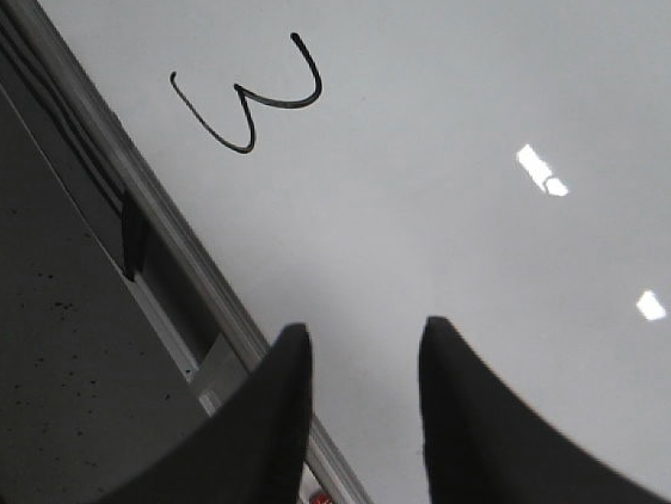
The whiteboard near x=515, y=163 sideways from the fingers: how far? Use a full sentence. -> Centering the tool tip on the whiteboard calls for a sideways translation of 2.7 inches to the right.
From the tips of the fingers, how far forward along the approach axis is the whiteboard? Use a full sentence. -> The fingertips would draw level with the whiteboard after a forward move of 6.3 inches.
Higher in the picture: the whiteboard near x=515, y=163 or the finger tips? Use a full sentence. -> The whiteboard near x=515, y=163 is higher in the picture.
